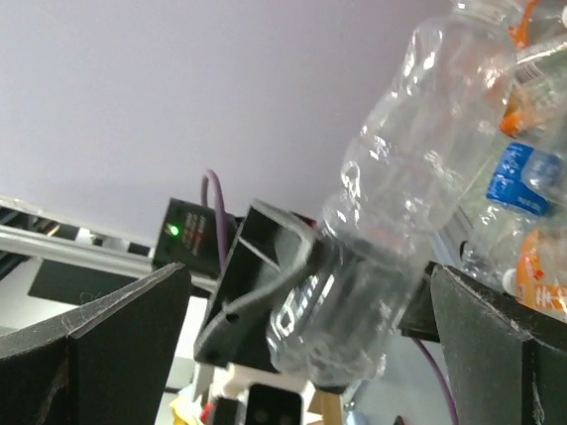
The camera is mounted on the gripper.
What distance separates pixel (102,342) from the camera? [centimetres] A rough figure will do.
approx. 10cm
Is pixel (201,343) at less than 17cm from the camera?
no
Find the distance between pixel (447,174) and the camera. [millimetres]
approx. 177mm
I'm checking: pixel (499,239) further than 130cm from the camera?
no
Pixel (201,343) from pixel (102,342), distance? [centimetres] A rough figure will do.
approx. 16cm
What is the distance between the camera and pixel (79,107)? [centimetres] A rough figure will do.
approx. 76cm
